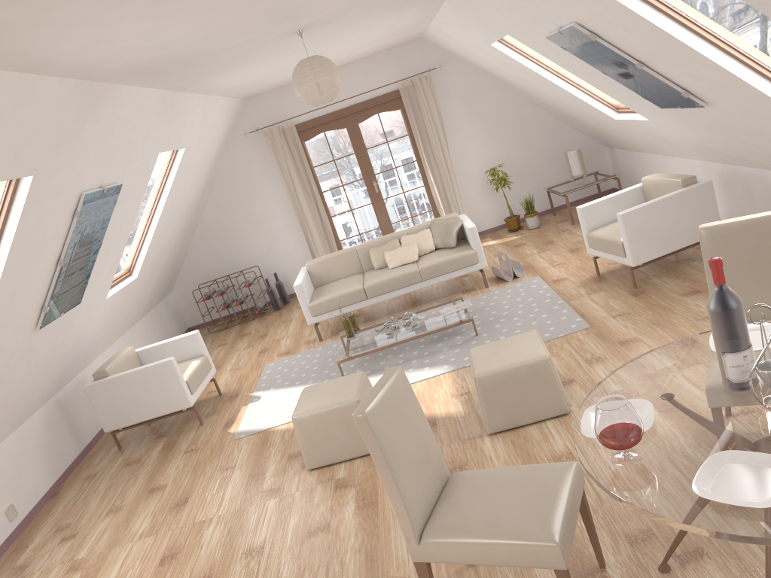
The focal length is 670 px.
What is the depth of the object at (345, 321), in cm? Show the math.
Opposite edges: (338, 304), (351, 338)
Physical size: about 31.7 cm
Size in pixels = sqrt((351 - 338)^2 + (338 - 304)^2) = 36 px
Distance from the camera = focal length * physical size / size in pixels = 670 * 31.7 / 36 = 590.0 cm
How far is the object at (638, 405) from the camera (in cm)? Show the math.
Opposite edges: (580, 423), (654, 413)
Physical size: about 24.0 cm
Size in pixels = sqrt((654 - 580)^2 + (423 - 413)^2) = 75 px
Distance from the camera = focal length * physical size / size in pixels = 670 * 24.0 / 75 = 214.4 cm
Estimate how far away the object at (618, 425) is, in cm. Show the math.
Opposite edges: (618, 394), (618, 464)
Physical size: about 20.5 cm
Size in pixels = 464 - 394 = 70 px
Distance from the camera = focal length * physical size / size in pixels = 670 * 20.5 / 70 = 196.2 cm
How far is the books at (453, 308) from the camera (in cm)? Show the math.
Opposite edges: (439, 313), (470, 302)
Physical size: about 27.9 cm
Size in pixels = sqrt((470 - 439)^2 + (313 - 302)^2) = 33 px
Distance from the camera = focal length * physical size / size in pixels = 670 * 27.9 / 33 = 566.5 cm
